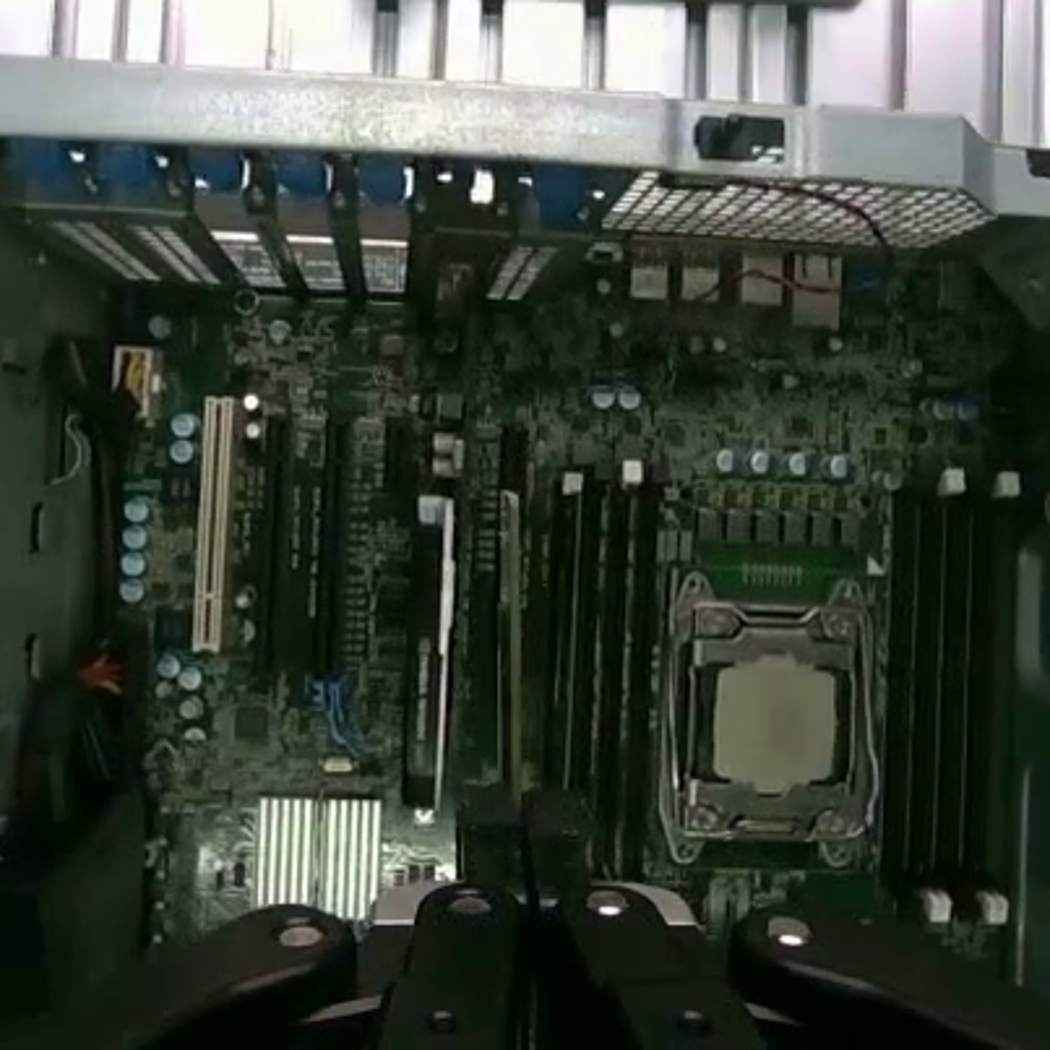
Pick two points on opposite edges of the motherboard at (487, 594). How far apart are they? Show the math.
Actual span ≈ 28.3 cm
Endpoints: (121, 600), (924, 589)
Apparent span = √((924 − 121)² + (600 − 589)²) = 803 px
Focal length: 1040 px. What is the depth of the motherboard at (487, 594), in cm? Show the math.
Depth = focal length × actual span / apparent span = 1040 × 28.3 / 803 = 36.7 cm
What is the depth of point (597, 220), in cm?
26.0
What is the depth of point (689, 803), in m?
0.361
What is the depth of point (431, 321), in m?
0.367
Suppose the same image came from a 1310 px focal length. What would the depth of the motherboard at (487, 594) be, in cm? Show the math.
Depth = focal length × actual span / apparent span = 1310 × 28.3 / 803 = 46.2 cm
